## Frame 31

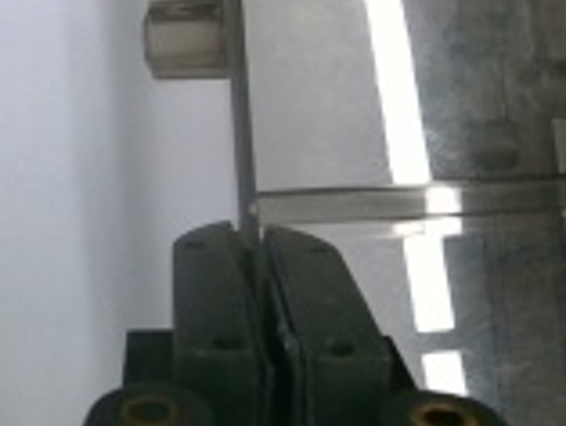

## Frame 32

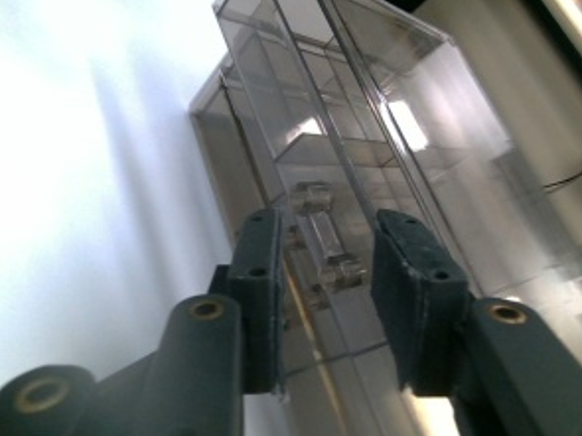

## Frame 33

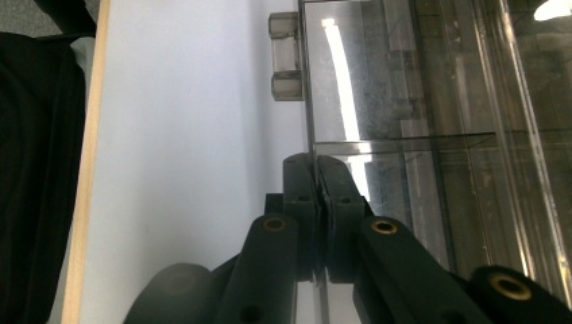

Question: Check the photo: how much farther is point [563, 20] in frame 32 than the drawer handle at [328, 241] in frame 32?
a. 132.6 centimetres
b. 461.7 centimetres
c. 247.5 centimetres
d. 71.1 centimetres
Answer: a

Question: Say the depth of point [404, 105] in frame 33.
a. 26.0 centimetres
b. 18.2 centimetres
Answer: b

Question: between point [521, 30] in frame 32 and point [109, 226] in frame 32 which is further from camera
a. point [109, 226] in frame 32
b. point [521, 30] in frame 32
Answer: b

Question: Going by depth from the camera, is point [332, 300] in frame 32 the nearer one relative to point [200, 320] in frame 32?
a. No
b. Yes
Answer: a

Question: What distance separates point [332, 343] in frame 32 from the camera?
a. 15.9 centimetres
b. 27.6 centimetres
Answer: a

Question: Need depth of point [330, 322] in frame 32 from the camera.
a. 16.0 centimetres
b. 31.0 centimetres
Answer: a

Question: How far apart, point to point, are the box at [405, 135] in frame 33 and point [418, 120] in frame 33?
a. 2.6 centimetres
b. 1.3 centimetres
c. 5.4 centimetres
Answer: b

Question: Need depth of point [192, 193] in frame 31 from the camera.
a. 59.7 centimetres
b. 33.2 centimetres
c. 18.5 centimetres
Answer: c

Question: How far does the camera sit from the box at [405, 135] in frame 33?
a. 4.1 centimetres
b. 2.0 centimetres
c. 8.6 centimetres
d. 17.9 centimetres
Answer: d

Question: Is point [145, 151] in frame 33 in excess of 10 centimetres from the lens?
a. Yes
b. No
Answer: a

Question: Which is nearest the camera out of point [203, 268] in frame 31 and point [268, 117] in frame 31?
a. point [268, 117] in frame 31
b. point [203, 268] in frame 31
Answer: b

